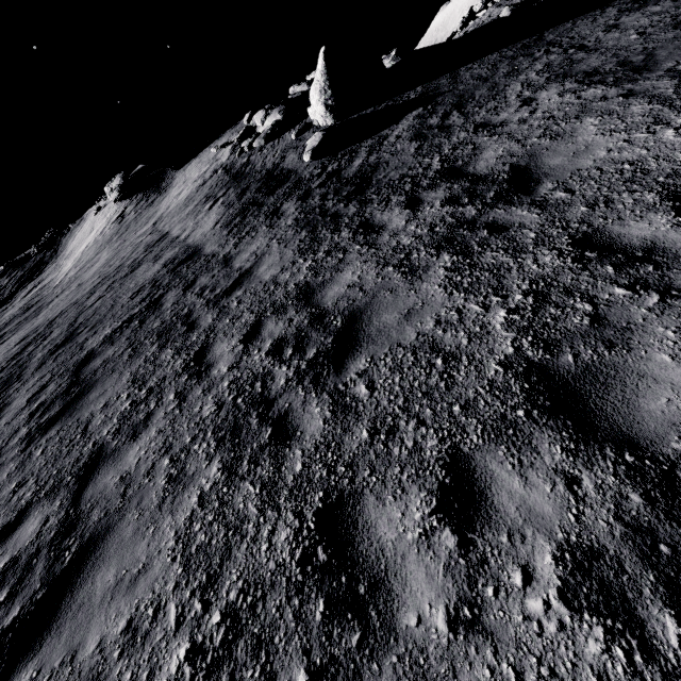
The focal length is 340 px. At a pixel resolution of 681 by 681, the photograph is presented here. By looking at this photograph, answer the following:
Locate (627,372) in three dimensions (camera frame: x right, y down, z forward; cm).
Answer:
(228, 26, 271)

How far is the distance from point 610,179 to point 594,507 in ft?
15.2

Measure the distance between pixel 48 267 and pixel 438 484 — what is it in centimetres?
3407

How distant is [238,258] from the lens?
879cm

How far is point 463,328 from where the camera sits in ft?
12.5

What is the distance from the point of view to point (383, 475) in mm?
2930

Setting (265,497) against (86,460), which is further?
(86,460)

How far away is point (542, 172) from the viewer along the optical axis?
558 cm

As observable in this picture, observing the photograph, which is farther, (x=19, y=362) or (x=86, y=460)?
(x=19, y=362)

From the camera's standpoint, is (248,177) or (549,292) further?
(248,177)

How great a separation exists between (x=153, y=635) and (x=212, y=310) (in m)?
5.46

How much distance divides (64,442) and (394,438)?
5.72 meters

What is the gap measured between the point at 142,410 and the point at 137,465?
47.5 inches

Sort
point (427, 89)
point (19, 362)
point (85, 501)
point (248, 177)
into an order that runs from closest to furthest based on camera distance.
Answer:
point (85, 501) → point (19, 362) → point (427, 89) → point (248, 177)

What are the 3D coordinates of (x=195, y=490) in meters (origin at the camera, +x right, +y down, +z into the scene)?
(-1.57, 1.62, 3.69)

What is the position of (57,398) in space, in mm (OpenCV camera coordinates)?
(-5837, 1198, 7035)

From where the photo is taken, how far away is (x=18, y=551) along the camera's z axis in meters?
4.14

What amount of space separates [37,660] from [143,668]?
1271mm

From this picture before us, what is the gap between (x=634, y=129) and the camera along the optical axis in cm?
526

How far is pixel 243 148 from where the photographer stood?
16594 millimetres

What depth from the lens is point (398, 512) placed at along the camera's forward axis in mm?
2656

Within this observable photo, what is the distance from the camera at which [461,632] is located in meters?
2.01

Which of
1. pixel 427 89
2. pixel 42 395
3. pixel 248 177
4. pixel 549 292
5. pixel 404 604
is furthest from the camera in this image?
pixel 248 177
